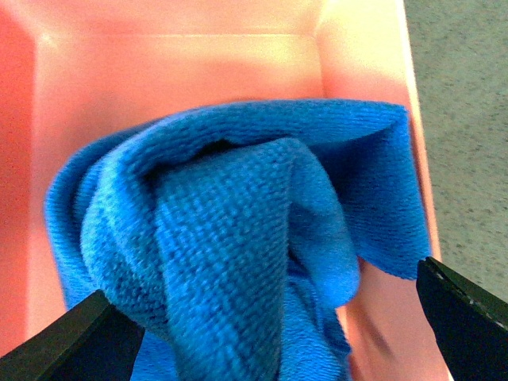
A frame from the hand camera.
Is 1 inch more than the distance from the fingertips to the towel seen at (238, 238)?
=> no
